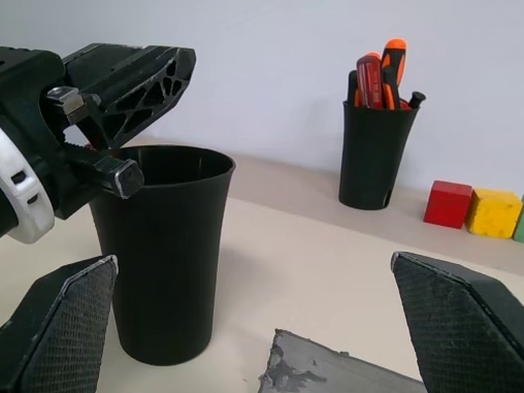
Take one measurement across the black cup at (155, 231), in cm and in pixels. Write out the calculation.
True span ≈ 13.1 cm
Edge pixels: (138, 360), (167, 145)
Span in the image = √((167 - 138)² + (360 - 145)²) = 217 px
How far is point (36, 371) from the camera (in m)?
0.06
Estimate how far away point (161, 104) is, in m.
0.17
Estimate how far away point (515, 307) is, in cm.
6.7
